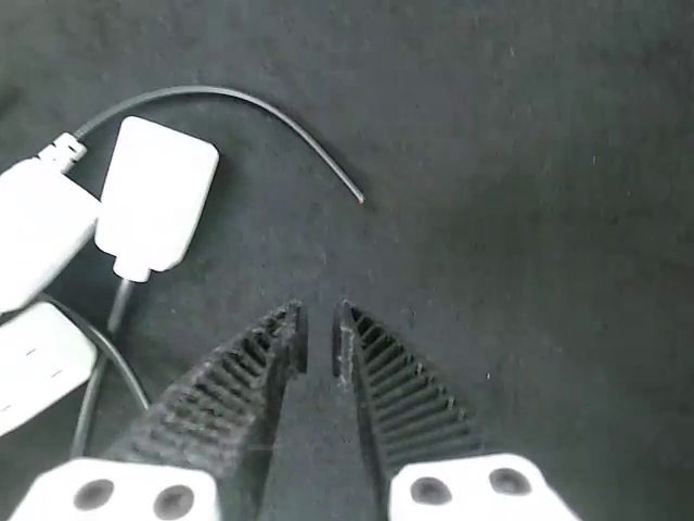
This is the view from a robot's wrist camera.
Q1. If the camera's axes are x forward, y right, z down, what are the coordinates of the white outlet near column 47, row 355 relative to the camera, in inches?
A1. (6.9, -4.1, 1.4)

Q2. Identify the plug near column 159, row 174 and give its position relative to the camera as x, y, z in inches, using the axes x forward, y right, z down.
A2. (6.7, -2.4, -1.1)

